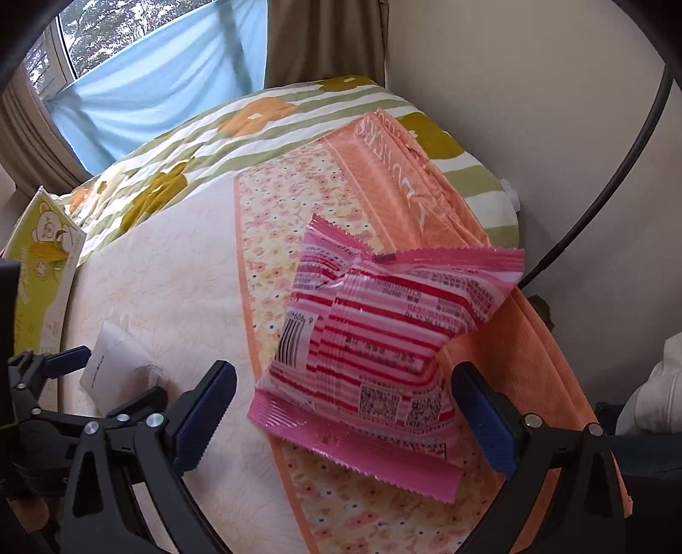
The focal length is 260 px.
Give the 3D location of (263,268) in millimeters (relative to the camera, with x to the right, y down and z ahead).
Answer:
(-55, -16, 180)

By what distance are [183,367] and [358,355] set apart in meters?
0.132

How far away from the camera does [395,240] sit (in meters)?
0.179

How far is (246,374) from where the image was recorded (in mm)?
146

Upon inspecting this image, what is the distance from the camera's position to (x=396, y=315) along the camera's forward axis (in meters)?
0.084

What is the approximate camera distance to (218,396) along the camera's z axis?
9.1cm

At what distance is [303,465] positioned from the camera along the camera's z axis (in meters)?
0.118

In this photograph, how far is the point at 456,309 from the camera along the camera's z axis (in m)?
0.079

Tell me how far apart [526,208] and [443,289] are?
643mm

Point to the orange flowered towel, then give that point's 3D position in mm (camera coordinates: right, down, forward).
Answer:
(290, 222), at (-40, -54, 199)

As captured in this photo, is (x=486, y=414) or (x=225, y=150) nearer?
(x=486, y=414)

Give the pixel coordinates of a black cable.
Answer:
[624, 170]

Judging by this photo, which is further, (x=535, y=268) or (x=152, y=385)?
(x=535, y=268)

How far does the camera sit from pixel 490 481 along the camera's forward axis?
0.096 metres

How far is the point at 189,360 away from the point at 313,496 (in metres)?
0.117

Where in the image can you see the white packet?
(114, 362)

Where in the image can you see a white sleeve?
(657, 383)

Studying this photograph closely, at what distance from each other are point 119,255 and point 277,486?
275mm

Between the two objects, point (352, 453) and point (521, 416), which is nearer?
point (521, 416)

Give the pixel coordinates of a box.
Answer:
(38, 264)

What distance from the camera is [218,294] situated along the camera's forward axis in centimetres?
17.4

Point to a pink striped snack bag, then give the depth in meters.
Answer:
[383,341], 0.085 meters

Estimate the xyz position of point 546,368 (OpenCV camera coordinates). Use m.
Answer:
(0.079, 0.030, 0.075)
